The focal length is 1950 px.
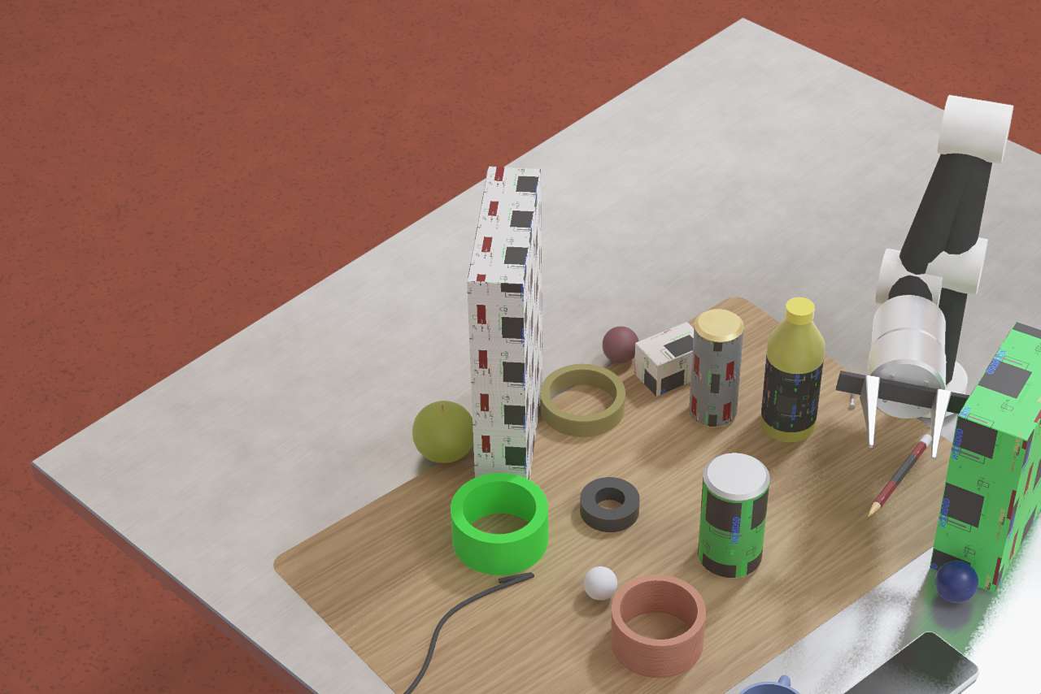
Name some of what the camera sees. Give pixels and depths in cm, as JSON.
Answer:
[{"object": "can", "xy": [716, 367], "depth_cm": 210.0}]

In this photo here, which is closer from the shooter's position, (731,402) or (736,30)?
(731,402)

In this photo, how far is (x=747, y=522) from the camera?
76.35 inches

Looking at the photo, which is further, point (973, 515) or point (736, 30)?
point (736, 30)

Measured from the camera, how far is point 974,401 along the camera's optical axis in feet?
6.15

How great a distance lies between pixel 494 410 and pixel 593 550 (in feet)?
0.59

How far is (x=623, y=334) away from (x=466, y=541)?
358 millimetres

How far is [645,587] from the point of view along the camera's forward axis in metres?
1.94

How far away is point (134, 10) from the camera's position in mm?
4035

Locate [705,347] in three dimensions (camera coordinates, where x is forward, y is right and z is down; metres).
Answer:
(2.087, 0.198, 0.000)

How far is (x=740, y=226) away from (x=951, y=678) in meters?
0.74

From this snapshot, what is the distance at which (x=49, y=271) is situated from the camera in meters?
3.39

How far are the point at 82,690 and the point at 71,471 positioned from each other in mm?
674

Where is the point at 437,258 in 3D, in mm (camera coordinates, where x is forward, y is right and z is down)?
(2398, -101, -109)

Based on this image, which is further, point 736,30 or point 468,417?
point 736,30

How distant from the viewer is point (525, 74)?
3836 millimetres

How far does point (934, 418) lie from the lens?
6.246 feet

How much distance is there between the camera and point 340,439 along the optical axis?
215.9 cm
